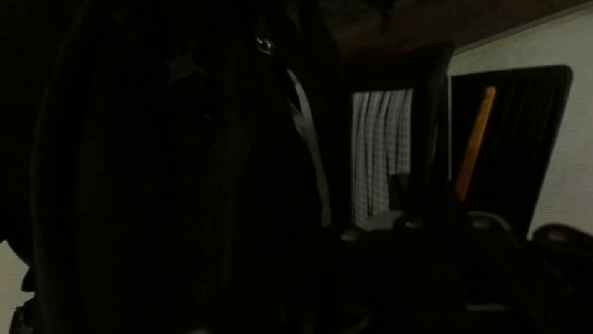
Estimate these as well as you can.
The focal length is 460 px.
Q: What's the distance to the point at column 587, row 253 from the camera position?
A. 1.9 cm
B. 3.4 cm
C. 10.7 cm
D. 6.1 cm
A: C. 10.7 cm
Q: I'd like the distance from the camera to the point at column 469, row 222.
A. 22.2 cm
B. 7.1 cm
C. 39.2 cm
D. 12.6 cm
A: D. 12.6 cm
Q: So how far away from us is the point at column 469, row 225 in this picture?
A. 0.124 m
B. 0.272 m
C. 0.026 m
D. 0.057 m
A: A. 0.124 m
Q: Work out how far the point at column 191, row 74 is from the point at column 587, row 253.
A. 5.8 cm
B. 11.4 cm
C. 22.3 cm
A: C. 22.3 cm
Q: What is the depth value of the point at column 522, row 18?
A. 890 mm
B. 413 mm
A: B. 413 mm
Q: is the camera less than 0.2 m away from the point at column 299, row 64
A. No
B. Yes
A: A. No
